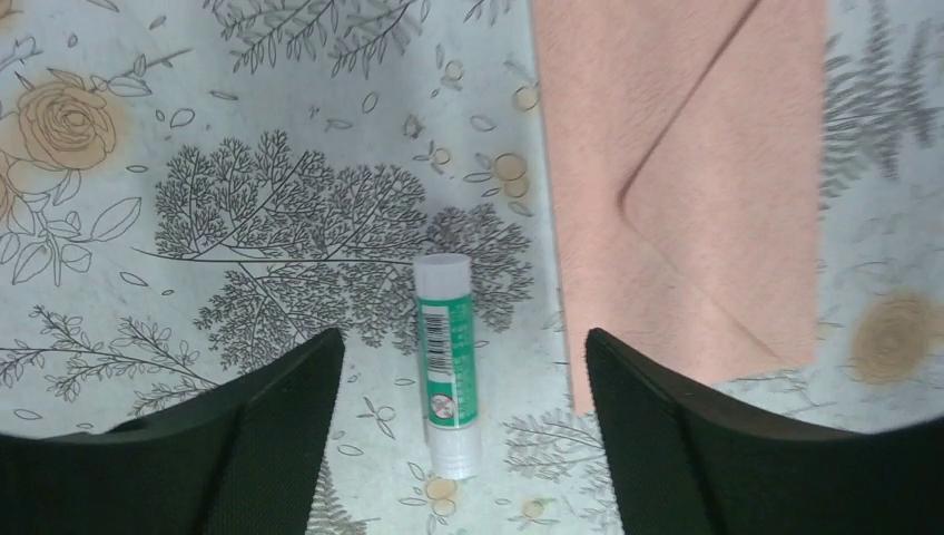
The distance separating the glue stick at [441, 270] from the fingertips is 2.4cm.
